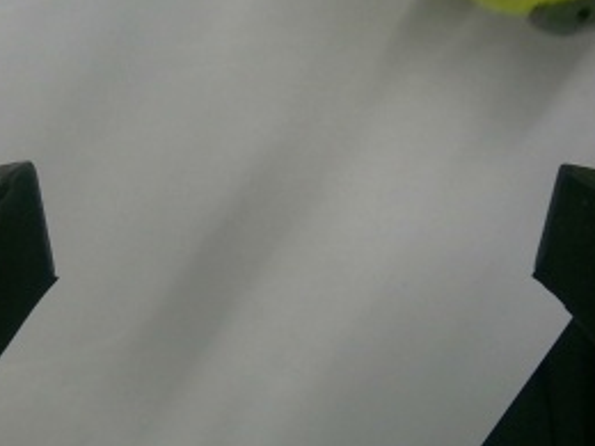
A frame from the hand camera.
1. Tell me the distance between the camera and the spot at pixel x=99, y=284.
8.1 inches
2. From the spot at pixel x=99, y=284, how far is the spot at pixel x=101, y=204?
1.3 inches
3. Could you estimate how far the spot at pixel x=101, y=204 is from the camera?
7.9 inches
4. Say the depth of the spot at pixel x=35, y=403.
8.3 inches
